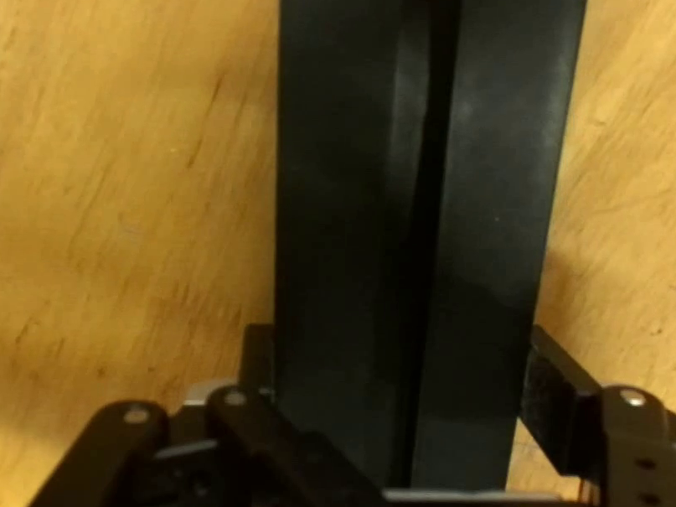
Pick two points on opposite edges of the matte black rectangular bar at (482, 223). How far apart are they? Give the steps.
Real size: about 2.5 cm
Edges: (439, 219), (546, 231)
Size in the image = sqrt((546 - 439)^2 + (231 - 219)^2) = 108 px
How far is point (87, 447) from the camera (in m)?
0.104
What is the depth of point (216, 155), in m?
0.166
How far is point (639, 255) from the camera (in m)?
0.169
